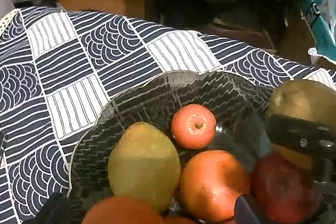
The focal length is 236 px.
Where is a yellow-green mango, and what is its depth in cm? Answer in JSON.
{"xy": [143, 166], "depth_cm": 18.2}
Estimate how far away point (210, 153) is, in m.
0.197
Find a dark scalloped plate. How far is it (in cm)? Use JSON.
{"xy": [91, 141], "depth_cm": 21.0}
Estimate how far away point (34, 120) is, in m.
0.263
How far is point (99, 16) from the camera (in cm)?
32.0
